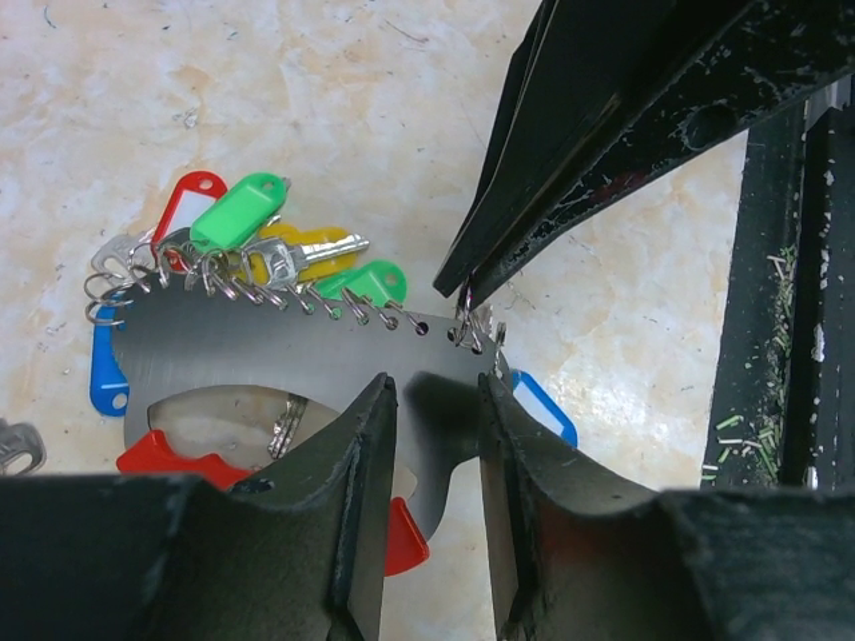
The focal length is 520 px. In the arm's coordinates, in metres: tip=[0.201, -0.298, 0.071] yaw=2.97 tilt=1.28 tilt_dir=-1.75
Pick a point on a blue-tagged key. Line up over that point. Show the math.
Blue-tagged key: pixel (553, 414)
Where the gripper would land: (436, 402)
Error right in the picture ≈ 0.045 m
Error up in the picture ≈ 0.006 m (measured in the arm's xy plane; from this camera angle, the point appears below the landing spot)
Picture right, in the arm's axes = (cos(yaw), sin(yaw)) = (cos(2.97), sin(2.97)) = (-0.985, 0.171)
Picture up, in the arm's axes = (-sin(yaw), cos(yaw)) = (-0.171, -0.985)
Move = error right × picture right + error up × picture up = 0.045 × (-0.985, 0.171) + 0.006 × (-0.171, -0.985) = (-0.045, 0.002) m
New position = tip + move = (0.201, -0.298) + (-0.045, 0.002) = (0.156, -0.296) m
Length of the move = √((-0.045)² + 0.002²) = 0.045 m
Lined up before moving (within 0.02 m)? 0.045 ≥ 0.02, so no
